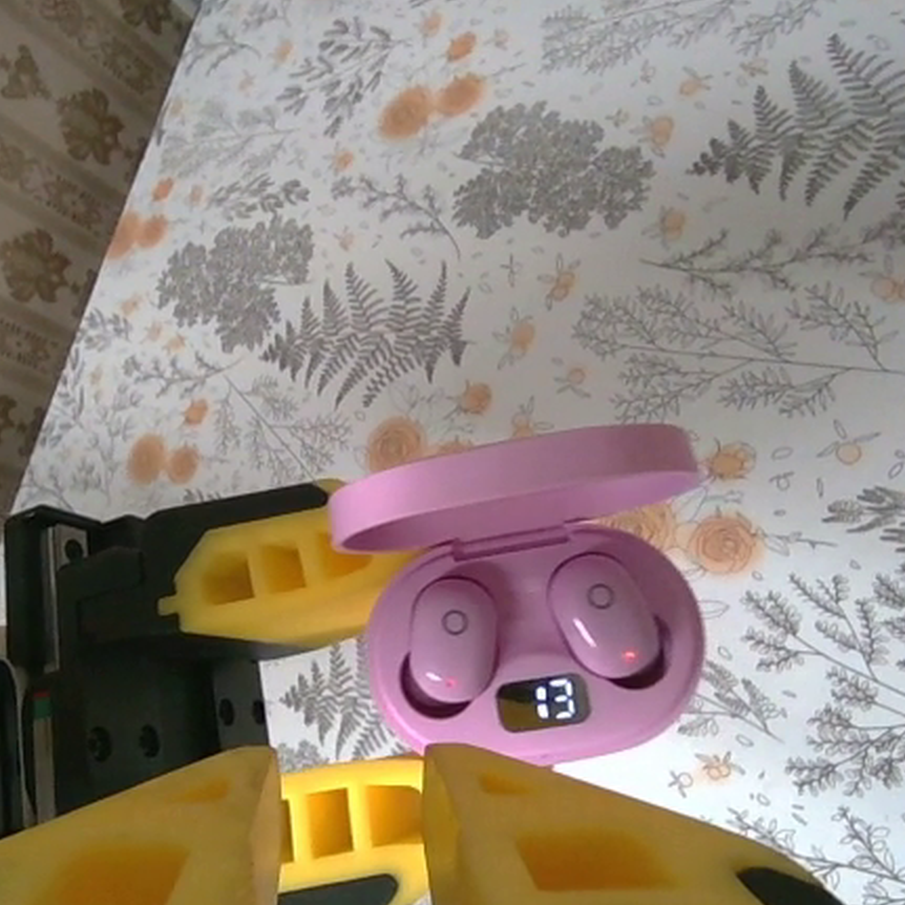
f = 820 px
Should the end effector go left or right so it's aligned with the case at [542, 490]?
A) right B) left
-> A) right
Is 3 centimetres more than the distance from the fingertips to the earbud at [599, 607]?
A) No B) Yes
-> A) No
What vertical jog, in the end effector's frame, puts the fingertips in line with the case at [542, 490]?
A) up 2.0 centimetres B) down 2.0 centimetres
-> A) up 2.0 centimetres
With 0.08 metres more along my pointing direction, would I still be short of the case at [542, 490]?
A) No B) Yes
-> A) No
